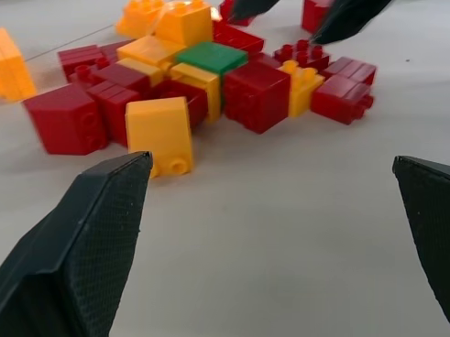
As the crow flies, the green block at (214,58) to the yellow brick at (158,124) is 7.7 centimeters.
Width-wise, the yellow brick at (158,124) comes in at 3.2 centimeters.
